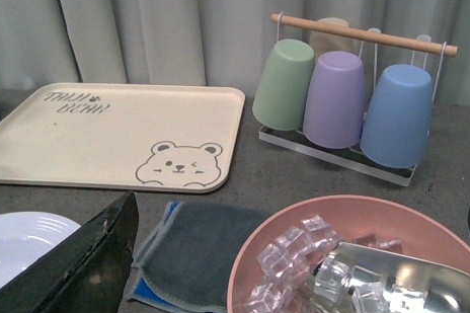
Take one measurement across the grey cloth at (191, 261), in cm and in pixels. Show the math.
True size ≈ 12.9 cm
Endpoints: (172, 312), (214, 203)
Apparent size = √((214 - 172)² + (312 - 203)²) = 117 px
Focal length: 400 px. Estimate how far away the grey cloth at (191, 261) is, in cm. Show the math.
Depth = focal length · true size / apparent size = 400 · 12.9 / 117 = 44.1 cm
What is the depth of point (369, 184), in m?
0.532
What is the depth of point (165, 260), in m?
0.413
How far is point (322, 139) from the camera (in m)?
0.515
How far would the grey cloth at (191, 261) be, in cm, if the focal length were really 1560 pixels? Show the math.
Depth = focal length · true size / apparent size = 1560 · 12.9 / 117 = 172.0 cm
